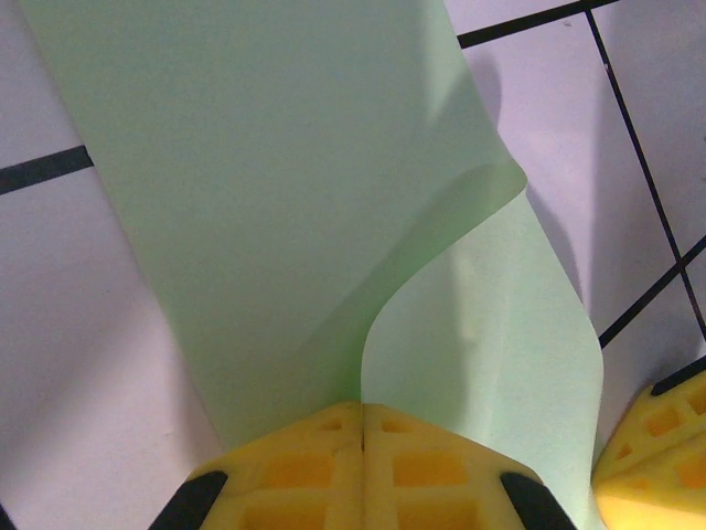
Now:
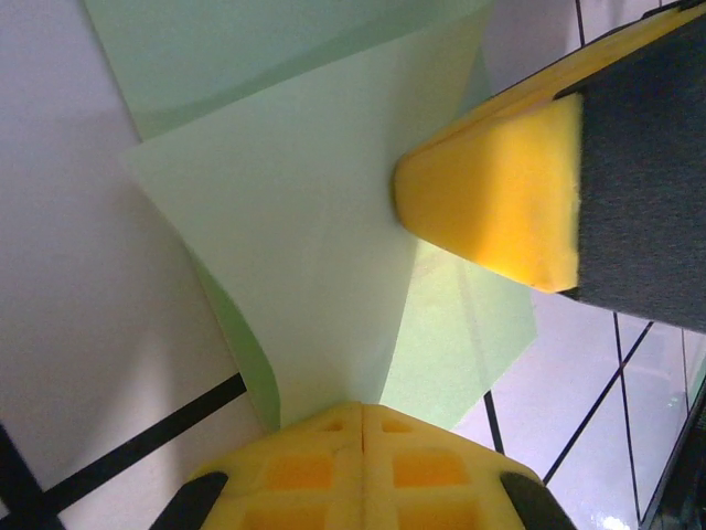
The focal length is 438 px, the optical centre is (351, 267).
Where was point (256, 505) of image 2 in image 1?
on the gripper
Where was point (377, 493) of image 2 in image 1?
on the gripper
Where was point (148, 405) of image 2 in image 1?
out of view
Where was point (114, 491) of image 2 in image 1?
out of view
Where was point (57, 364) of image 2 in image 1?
out of view
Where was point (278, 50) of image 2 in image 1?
[319, 314]
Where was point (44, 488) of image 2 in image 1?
out of view
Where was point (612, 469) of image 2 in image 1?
out of view
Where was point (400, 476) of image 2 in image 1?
on the gripper
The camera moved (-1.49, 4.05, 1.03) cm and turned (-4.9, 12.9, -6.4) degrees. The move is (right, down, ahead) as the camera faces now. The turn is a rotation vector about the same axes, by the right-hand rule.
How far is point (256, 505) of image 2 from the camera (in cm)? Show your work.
Match in image 1: it moves with the camera, so can't triangulate
Depth by eye ≈ 5.9 cm
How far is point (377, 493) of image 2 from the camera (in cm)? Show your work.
Match in image 1: it moves with the camera, so can't triangulate
Depth by eye ≈ 6.0 cm
